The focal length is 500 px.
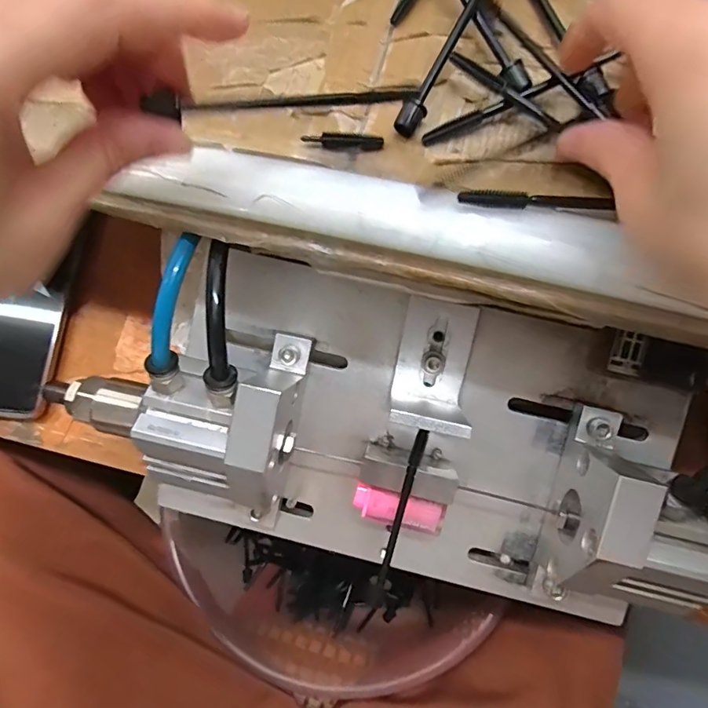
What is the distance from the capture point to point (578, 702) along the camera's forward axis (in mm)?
400

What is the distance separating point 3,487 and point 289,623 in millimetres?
296

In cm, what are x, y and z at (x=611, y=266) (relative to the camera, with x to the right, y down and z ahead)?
(9.2, -3.1, 18.0)

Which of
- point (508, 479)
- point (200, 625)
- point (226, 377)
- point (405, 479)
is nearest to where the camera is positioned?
point (226, 377)

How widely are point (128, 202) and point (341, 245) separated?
94 mm

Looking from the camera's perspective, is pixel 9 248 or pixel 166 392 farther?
pixel 166 392

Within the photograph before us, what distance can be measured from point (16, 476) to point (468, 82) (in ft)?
1.411

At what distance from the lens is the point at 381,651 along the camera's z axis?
503mm

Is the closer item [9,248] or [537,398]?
[9,248]

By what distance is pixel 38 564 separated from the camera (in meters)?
0.391

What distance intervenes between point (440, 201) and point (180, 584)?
0.425 metres

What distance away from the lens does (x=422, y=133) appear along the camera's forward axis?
210 mm

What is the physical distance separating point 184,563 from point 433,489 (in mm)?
322

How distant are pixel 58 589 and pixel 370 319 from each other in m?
0.333

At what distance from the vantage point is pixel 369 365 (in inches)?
11.18

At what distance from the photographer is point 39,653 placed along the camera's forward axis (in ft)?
1.234

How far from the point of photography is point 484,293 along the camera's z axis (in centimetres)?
20.0

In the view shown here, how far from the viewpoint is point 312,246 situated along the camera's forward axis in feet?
0.673

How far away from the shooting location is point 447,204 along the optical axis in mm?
184

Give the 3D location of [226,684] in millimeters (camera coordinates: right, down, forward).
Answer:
(-107, 276, 421)

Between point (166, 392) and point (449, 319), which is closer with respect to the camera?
point (166, 392)

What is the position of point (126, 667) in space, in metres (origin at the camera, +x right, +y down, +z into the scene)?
(-0.180, 0.248, 0.397)

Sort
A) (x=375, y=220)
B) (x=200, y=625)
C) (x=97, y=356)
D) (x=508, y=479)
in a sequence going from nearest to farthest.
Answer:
1. (x=375, y=220)
2. (x=508, y=479)
3. (x=97, y=356)
4. (x=200, y=625)
